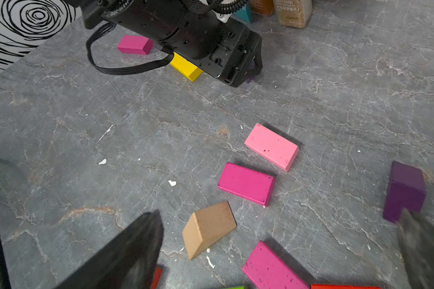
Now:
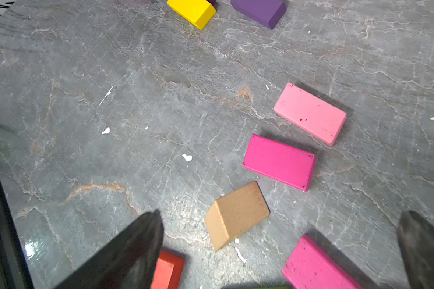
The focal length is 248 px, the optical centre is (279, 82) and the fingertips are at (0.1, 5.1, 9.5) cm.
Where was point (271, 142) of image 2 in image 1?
[242, 168]
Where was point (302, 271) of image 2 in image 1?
[258, 267]
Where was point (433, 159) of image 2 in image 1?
[359, 180]
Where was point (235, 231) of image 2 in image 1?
[208, 236]
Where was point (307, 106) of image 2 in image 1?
[270, 140]
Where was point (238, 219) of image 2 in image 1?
[211, 228]
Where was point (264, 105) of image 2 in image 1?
[238, 140]
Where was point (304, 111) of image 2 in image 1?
[268, 144]
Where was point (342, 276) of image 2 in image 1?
[288, 270]
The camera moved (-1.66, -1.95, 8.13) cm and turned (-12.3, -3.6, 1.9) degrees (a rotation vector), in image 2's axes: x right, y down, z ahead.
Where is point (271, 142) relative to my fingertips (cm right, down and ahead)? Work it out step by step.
In image 1: (242, 168)
Lens distortion: small, but non-square pixels can throw off triangulation
Depth ≈ 22.0 cm
Right of the camera ≈ -0.7 cm
Down from the camera ≈ 5.0 cm
Offset = (right, down, depth) - fingertips = (-0.7, 5.0, 22.0) - (0.1, 5.1, 9.5) = (-0.8, -0.1, 12.5) cm
Would the fingertips close on that exact spot? no
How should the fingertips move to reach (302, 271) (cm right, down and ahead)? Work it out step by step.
In image 1: (258, 267)
Lens distortion: small
Corrected for the turn = (258, 267) rotated by (12.3, 3.6, -1.9) degrees = (280, 195)
Shift in y = 195 - 271 = -76 px
Pixels from centre = 195 - 82 = 113 px
Depth = (focal length · move down - pixels from centre · move ahead) / shift = (248 · (-1.95) - 113 · 8.13) / (-76) = (-483.6 - 918.69) / (-76) = -1402.29 / (-76) = 18.5 cm
Right of the camera ≈ 1.7 cm
Down from the camera ≈ 13.2 cm
Offset = (right, down, depth) - fingertips = (1.7, 13.2, 18.5) - (0.1, 5.1, 9.5) = (1.6, 8.1, 9.0) cm
Would the fingertips close on that exact spot? no
